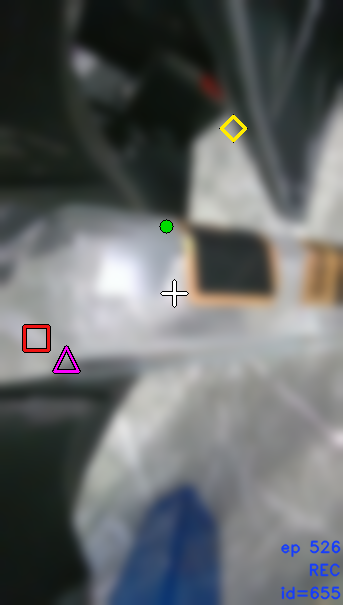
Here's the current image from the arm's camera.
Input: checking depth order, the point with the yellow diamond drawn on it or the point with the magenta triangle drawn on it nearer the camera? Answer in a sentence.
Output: From the camera's viewpoint, the closer of the point with the yellow diamond drawn on it and the point with the magenta triangle drawn on it is the point with the magenta triangle drawn on it.
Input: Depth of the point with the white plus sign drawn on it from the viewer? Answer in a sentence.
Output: The camera is separated from the point with the white plus sign drawn on it by 127 mm.
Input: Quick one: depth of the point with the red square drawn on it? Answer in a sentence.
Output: From the lens, the point with the red square drawn on it is about 116 mm away.
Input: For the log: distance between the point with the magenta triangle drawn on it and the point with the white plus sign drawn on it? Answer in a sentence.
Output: Measured point to point, the point with the magenta triangle drawn on it and the point with the white plus sign drawn on it are 49 mm apart.
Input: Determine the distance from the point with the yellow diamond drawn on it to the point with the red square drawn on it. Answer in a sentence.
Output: Taking depth into account, the point with the yellow diamond drawn on it and the point with the red square drawn on it are 384 mm apart.
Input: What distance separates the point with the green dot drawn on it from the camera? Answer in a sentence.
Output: The camera depth at the point with the green dot drawn on it is 127 mm.
